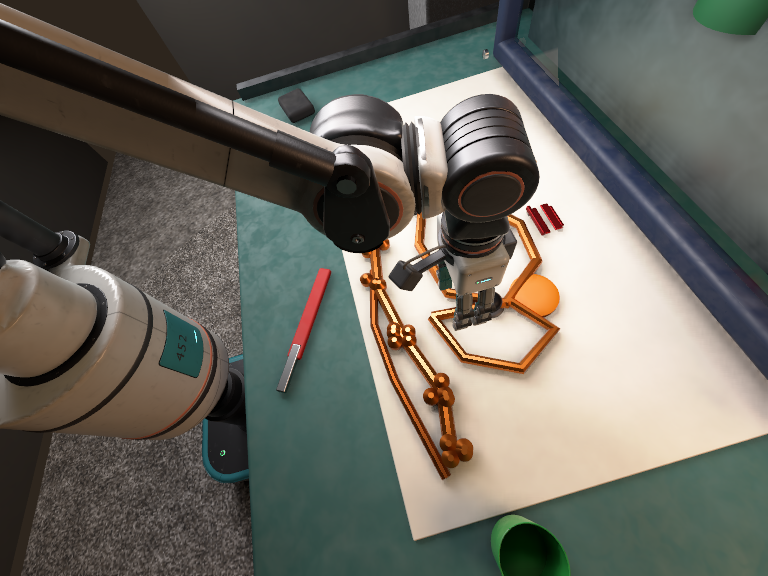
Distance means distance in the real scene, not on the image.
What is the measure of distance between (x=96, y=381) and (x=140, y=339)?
0.089 meters

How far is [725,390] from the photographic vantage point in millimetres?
549

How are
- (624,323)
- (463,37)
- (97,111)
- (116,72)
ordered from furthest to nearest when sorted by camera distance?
(463,37), (624,323), (97,111), (116,72)

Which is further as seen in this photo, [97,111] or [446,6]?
[446,6]

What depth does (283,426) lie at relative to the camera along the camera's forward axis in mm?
634

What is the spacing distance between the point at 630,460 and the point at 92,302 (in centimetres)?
92.6

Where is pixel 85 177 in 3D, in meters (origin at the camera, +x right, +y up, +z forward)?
(-2.046, 0.757, 2.247)

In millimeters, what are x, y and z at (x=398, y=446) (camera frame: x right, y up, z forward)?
(26, -282, 584)

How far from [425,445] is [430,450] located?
0.038 feet

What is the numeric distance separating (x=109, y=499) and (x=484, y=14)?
238.2cm

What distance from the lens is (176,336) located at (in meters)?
0.683

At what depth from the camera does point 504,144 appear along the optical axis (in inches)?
8.60

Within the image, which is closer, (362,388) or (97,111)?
(97,111)

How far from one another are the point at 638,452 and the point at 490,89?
99.7 cm

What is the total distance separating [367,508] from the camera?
551 mm

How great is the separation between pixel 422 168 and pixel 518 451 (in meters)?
0.523

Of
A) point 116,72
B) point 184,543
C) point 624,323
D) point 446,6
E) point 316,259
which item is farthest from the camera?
point 446,6

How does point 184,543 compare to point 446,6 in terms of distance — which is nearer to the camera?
point 184,543

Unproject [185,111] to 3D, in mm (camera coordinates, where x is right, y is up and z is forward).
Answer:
(-86, 76, 142)

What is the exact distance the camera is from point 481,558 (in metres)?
0.499

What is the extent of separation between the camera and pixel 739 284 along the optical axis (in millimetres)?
533

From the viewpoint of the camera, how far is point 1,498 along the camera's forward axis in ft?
4.373

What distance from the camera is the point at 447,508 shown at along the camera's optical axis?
20.90 inches
